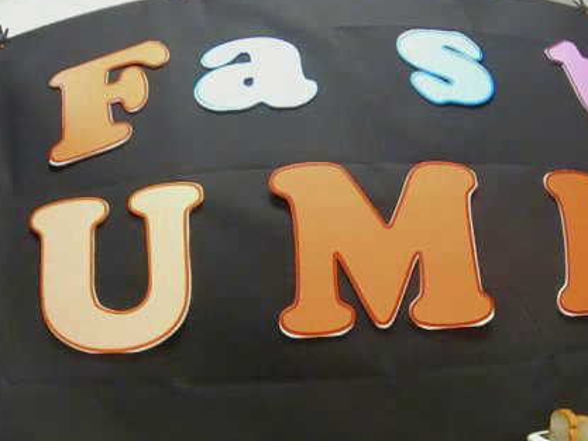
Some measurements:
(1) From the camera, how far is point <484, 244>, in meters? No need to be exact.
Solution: About 0.72 meters.
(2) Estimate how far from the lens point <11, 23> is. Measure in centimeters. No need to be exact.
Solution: 112 centimeters.
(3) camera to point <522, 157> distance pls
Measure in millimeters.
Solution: It's 797 millimeters away.
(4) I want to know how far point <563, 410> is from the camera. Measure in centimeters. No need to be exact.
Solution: It's roughly 57 centimeters from the lens.
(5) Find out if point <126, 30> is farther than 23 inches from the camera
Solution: yes
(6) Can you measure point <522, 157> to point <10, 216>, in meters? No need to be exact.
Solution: Roughly 0.98 meters in a straight line.
